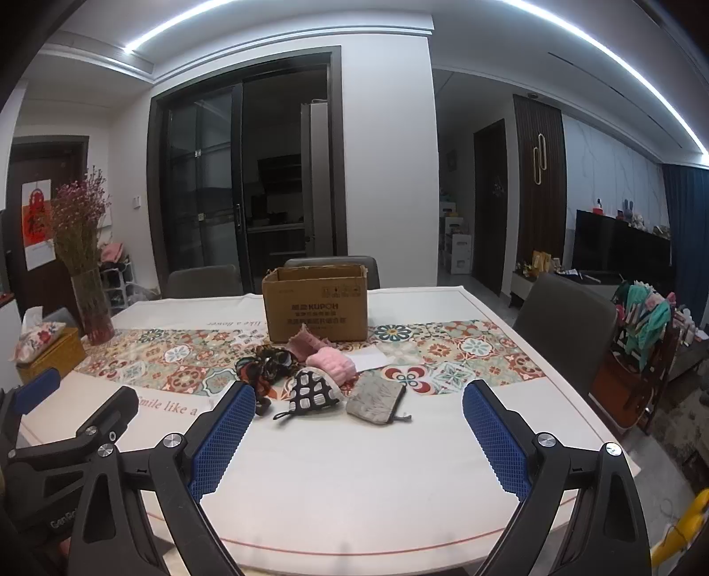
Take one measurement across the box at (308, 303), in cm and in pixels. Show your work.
Physical size ≈ 22.7 cm
Edge pixels: (264, 305), (366, 302)
Size in the image = sqrt((366 - 264)^2 + (305 - 302)^2) = 102 px
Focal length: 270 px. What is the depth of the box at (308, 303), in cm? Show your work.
Distance from the camera = focal length * physical size / size in the image = 270 * 22.7 / 102 = 60.1 cm
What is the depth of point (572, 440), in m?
0.285
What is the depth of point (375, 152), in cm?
147.8
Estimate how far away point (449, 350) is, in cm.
56.8
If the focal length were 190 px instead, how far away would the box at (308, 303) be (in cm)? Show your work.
Distance from the camera = focal length * physical size / size in the image = 190 * 22.7 / 102 = 42.3 cm
